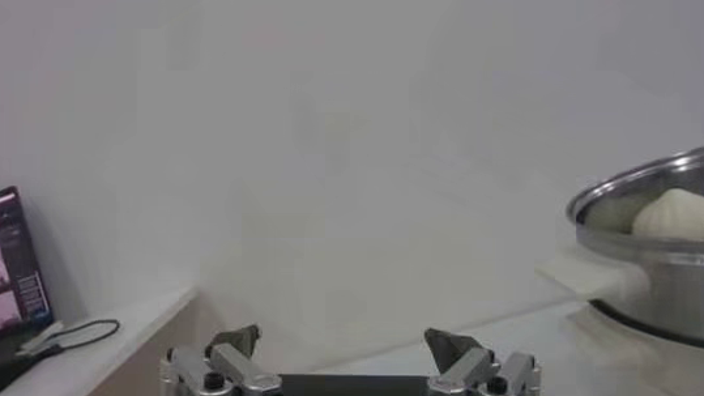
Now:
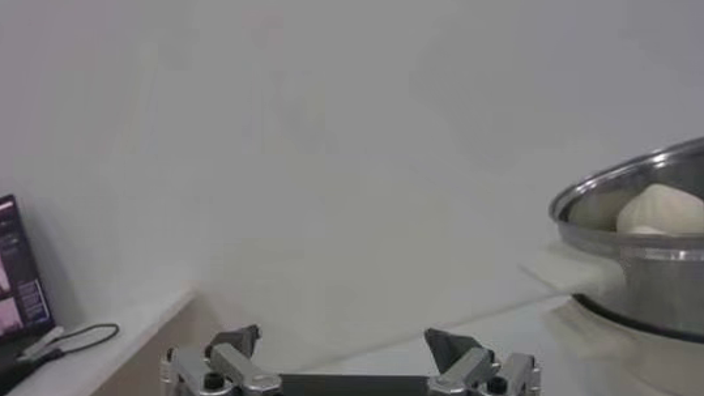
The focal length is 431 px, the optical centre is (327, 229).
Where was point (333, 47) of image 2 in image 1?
[344, 44]
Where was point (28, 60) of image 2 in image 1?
[33, 51]
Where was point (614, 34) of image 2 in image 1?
[630, 36]
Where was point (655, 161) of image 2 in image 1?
[676, 164]
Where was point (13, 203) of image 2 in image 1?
[15, 195]
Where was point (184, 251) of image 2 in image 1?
[187, 248]
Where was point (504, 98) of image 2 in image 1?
[516, 99]
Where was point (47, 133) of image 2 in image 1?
[51, 125]
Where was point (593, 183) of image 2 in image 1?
[611, 186]
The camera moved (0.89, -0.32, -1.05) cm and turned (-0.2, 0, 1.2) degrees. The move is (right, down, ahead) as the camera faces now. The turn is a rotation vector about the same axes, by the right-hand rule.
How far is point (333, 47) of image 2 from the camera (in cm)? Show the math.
In image 1: (344, 44)
Lens distortion: small
Corrected for the turn = (344, 44) rotated by (0.2, 0, -1.2) degrees = (340, 42)
Shift in x = 340 - 333 = 7 px, too small to triangulate
Depth ~ 64.5 cm
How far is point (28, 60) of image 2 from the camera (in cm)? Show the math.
In image 1: (33, 51)
Lens distortion: small
Corrected for the turn = (33, 51) rotated by (0.2, 0, -1.2) degrees = (29, 55)
Shift in y = 55 - 60 = -5 px, too small to triangulate
Depth ~ 70.1 cm
